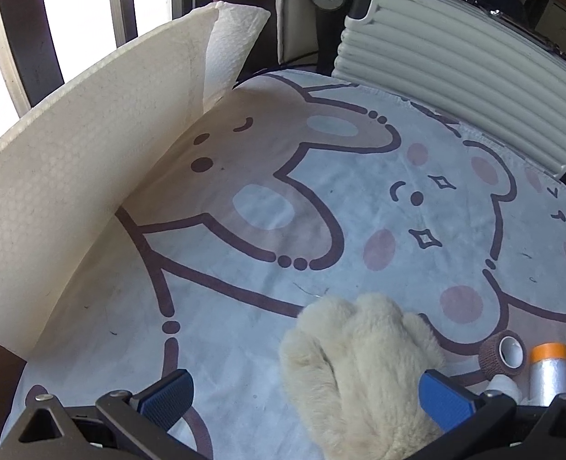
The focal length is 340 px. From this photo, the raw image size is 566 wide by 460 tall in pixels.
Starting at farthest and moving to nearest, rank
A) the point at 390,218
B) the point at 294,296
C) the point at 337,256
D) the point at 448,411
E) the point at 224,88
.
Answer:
the point at 224,88
the point at 390,218
the point at 337,256
the point at 294,296
the point at 448,411

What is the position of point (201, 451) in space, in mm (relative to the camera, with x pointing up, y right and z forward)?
(-154, -62, 202)

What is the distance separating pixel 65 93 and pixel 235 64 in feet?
0.883

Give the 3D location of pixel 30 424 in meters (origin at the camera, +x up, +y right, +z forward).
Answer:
(-0.048, -0.072, 0.064)

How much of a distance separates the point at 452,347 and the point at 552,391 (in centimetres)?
11.0

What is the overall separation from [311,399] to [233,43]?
1.351 ft

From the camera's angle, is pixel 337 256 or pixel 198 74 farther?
pixel 198 74

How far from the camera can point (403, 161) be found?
1.319 feet

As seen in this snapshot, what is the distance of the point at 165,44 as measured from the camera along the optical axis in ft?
0.968

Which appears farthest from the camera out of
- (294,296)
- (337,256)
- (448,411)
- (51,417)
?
(337,256)

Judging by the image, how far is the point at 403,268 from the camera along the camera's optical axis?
0.306m

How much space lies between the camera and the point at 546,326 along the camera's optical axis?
0.923 feet

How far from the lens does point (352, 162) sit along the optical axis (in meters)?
0.389

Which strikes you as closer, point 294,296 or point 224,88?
point 294,296

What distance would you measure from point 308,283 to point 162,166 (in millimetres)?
221

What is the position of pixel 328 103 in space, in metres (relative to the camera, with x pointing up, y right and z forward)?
(0.181, 0.060, 0.459)

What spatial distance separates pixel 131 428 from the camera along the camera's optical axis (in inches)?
2.71

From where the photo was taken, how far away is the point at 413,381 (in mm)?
173

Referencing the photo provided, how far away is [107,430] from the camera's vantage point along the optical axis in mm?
77

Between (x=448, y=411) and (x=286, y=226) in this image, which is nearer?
(x=448, y=411)

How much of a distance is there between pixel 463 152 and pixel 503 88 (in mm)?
128

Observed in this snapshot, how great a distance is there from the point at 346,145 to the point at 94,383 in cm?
36.8

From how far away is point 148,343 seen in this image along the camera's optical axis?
25.0 cm
